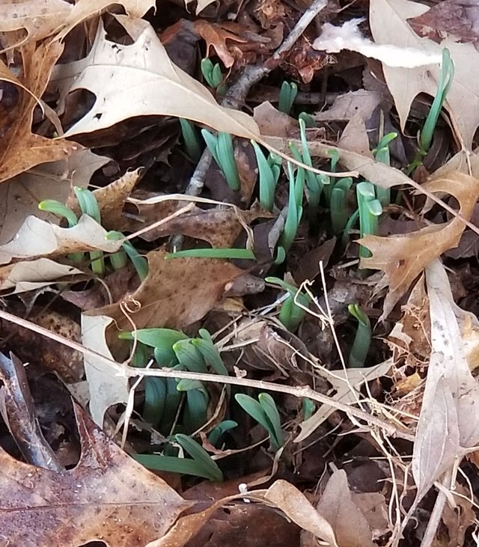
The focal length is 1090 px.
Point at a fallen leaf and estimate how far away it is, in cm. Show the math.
Location: (146, 88)
Edges: (62, 66), (254, 121)
Size in the image = √((254 − 62)² + (121 − 66)²) = 200 px
True size ≈ 10.7 cm
Depth = focal length × true size ÷ size in the image = 1090 × 10.7 ÷ 200 = 58.3 cm
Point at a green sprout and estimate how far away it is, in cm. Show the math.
Location: (434, 109)
Edges: (409, 173), (447, 49)
Size in the image = √((447 − 409)² + (173 − 49)²) = 130 px
True size ≈ 7.1 cm
Depth = focal length × true size ÷ size in the image = 1090 × 7.1 ÷ 130 = 59.5 cm
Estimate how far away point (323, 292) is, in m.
0.586
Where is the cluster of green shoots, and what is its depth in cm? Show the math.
Location: (189, 400)
Edges: (150, 328), (221, 480)
Size in the image = √((221 − 150)² + (480 − 328)²) = 168 px
True size ≈ 8.6 cm
Depth = focal length × true size ÷ size in the image = 1090 × 8.6 ÷ 168 = 55.8 cm
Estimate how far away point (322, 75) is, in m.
0.637
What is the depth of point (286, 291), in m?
0.583
